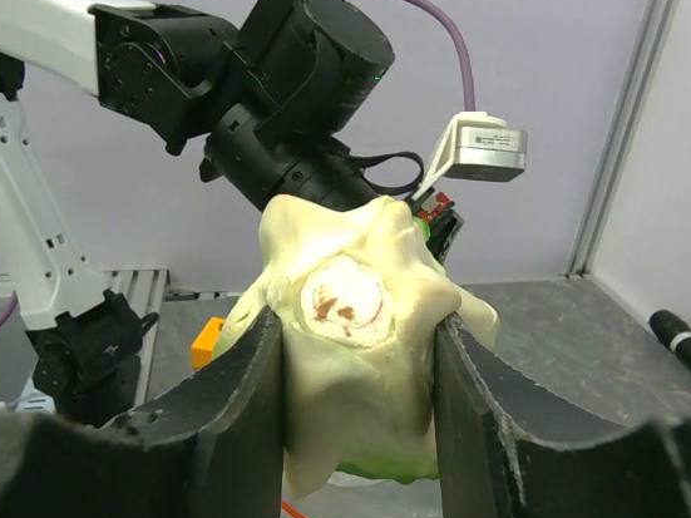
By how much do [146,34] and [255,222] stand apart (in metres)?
0.548

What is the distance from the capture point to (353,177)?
304 millimetres

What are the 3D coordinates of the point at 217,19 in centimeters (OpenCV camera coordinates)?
(-7.8, -14.8, 33.5)

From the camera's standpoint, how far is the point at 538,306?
32.70 inches

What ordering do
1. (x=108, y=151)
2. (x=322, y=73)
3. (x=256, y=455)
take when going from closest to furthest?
(x=256, y=455) → (x=322, y=73) → (x=108, y=151)

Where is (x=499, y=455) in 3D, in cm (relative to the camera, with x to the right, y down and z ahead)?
(1.8, 2.3, 6.3)

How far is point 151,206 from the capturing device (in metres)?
0.798

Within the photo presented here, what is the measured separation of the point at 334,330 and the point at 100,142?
717 mm

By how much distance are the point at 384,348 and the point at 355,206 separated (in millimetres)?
179

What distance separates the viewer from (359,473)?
0.142m

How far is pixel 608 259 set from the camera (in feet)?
3.028

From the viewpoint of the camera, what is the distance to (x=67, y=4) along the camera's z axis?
0.319 metres

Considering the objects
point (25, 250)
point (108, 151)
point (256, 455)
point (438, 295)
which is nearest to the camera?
point (256, 455)

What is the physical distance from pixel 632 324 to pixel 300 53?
738mm

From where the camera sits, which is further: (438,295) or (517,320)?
(517,320)

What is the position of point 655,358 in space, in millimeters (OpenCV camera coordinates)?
(433, 138, 734)

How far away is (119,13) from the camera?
0.303 metres

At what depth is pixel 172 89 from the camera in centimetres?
29.5

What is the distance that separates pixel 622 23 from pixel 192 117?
0.738 m

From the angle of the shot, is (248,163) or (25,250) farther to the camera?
(25,250)

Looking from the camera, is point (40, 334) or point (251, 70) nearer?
point (251, 70)

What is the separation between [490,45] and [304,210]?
71.8 centimetres

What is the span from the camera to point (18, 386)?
61.8 cm
